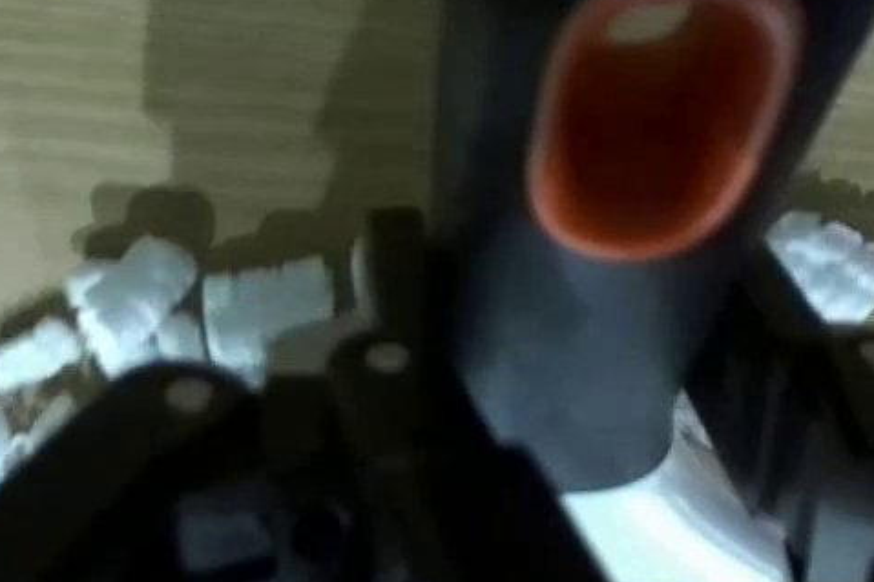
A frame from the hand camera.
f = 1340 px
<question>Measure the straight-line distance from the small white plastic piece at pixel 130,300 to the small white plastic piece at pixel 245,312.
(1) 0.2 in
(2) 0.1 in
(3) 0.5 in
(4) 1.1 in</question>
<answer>4</answer>
